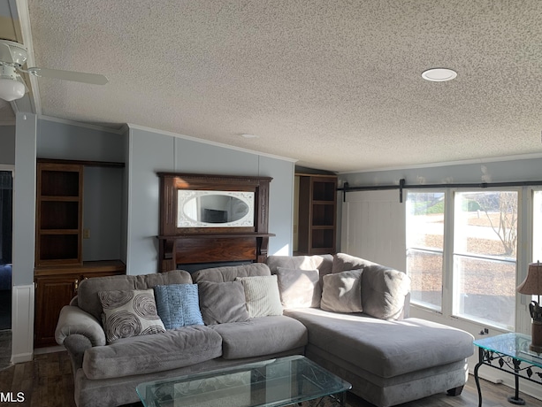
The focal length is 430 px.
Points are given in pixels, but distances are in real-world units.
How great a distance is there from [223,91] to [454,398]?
3.15 m

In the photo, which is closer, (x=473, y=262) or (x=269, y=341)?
(x=269, y=341)

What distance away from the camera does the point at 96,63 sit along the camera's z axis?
2.89 meters

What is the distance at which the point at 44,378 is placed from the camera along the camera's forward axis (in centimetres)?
389

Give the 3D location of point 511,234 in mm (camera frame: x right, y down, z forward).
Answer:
(2260, 287, 4049)

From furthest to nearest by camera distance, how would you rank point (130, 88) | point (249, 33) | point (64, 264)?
point (64, 264) → point (130, 88) → point (249, 33)

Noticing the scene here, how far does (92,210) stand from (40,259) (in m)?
0.79

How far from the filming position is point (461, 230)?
459cm

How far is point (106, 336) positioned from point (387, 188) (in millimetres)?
3733

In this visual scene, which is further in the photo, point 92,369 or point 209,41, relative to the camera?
point 92,369

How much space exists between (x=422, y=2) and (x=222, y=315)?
315 cm

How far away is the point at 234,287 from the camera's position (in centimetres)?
425

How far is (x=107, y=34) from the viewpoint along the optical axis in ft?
7.86

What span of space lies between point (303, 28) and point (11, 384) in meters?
3.77

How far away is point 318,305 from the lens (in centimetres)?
466

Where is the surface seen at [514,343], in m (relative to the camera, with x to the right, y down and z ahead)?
(1.90, 1.10, 3.37)

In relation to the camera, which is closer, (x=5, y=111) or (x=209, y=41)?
(x=209, y=41)

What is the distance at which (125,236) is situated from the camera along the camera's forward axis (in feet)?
16.5

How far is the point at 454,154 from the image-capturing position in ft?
14.2

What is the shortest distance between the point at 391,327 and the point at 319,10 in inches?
112

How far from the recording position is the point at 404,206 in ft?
17.4

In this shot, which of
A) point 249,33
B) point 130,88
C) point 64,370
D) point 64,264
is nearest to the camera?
point 249,33

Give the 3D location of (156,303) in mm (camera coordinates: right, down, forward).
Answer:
(-1018, 881, 3844)
